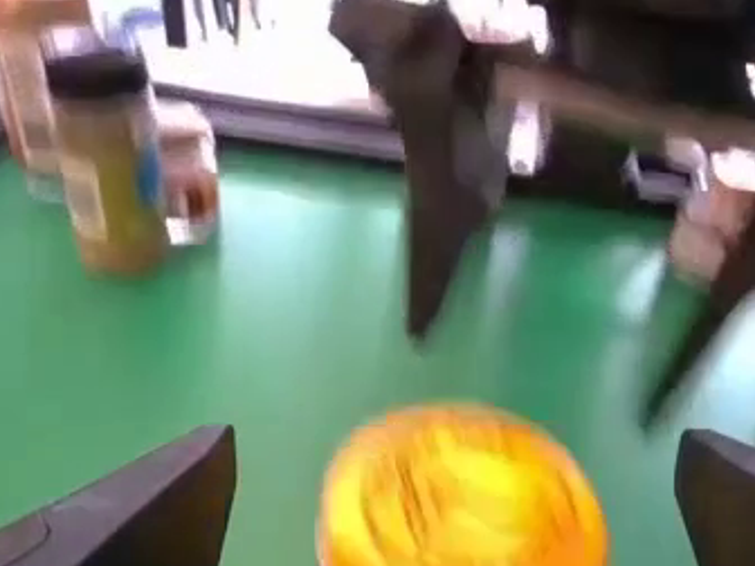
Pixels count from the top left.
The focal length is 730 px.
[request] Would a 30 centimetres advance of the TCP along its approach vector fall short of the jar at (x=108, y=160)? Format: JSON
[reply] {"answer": false}
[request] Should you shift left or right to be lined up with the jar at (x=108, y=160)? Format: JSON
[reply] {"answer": "left"}
